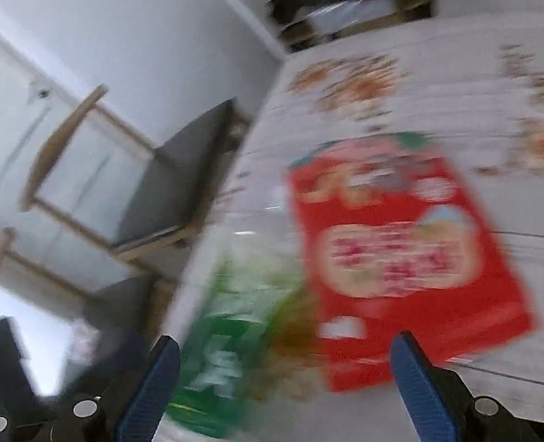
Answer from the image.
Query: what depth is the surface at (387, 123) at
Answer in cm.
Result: about 33.2 centimeters
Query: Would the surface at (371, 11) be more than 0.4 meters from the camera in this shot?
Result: yep
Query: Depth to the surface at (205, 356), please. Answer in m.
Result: about 0.219 meters
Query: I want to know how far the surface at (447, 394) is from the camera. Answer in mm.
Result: about 71 millimeters
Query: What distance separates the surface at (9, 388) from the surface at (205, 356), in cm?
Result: about 15.0 centimeters
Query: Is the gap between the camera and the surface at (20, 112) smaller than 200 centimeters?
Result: yep
